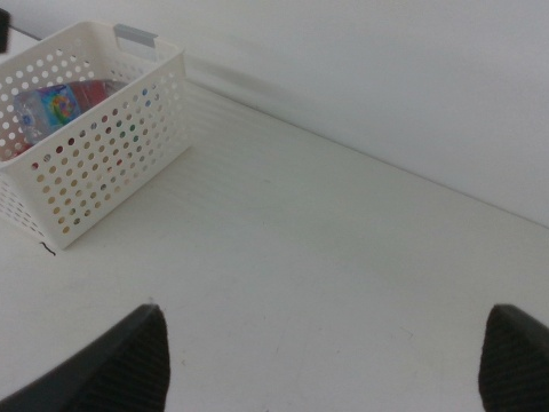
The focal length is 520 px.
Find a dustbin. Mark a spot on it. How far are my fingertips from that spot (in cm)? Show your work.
Where the fingertips would meet: at (321, 348), depth ≈ 11.9 cm
Dustbin: at (81, 155), depth ≈ 55.4 cm
Forward = object depth − fingertip depth = 55.4 − 11.9 = 43.5 cm
Right of the fingertips ≈ -22.9 cm
Down from the fingertips ≈ -8.9 cm
Straight-line distance = √(forward² + right² + down²) = √(43.5² + (-22.9)² + (-8.9)²) = 50.0 cm
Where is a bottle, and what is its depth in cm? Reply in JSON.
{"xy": [52, 104], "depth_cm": 63.4}
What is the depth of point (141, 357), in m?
0.102
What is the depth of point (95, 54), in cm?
72.1
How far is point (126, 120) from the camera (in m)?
0.593
